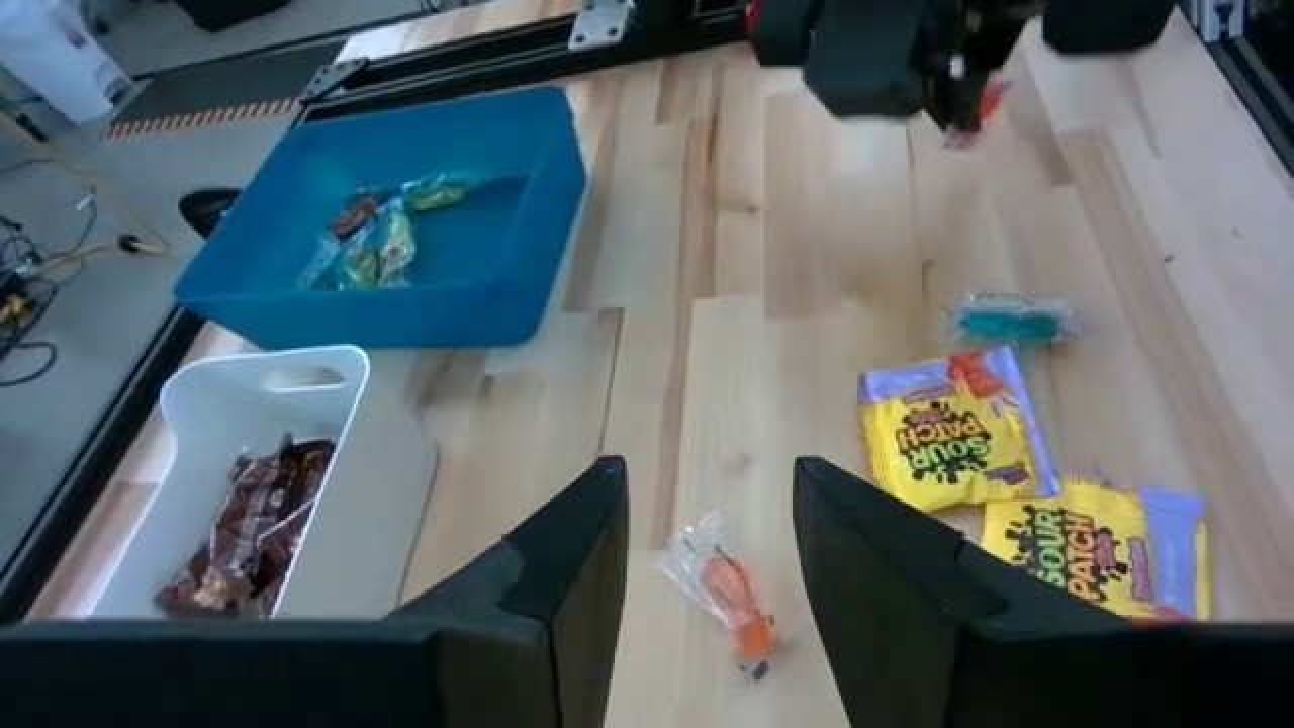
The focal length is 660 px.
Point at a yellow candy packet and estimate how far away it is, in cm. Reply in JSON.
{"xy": [945, 413], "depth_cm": 30.5}
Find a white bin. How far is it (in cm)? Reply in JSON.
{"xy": [245, 397], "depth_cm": 37.9}
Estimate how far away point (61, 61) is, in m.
2.972
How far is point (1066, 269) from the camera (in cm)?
34.4
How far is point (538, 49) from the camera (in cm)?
59.8
